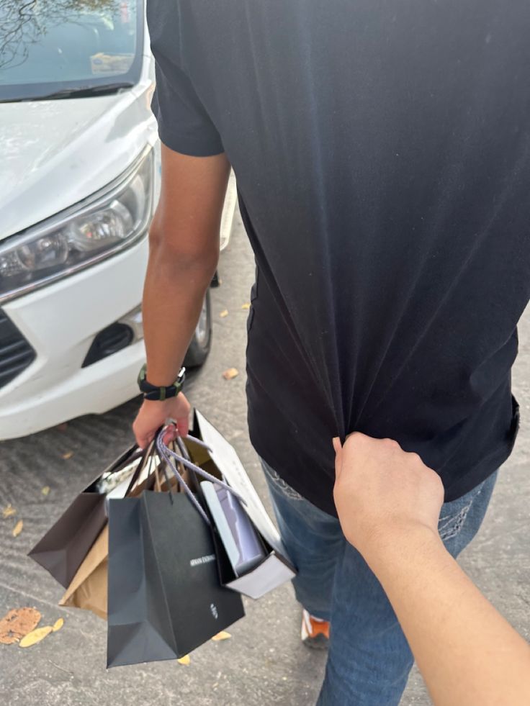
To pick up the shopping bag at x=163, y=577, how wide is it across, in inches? Around 7.8 in across.
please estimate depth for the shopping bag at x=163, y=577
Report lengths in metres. About 1.557 m.
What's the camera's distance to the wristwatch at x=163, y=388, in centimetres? About 170.0 cm from the camera.
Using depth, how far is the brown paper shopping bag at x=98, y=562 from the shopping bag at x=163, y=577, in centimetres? Best guess: 14.2 cm.
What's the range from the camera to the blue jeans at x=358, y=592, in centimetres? Roughly 157.6 cm from the viewpoint.
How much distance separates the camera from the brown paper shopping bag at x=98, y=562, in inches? About 64.6 in from the camera.
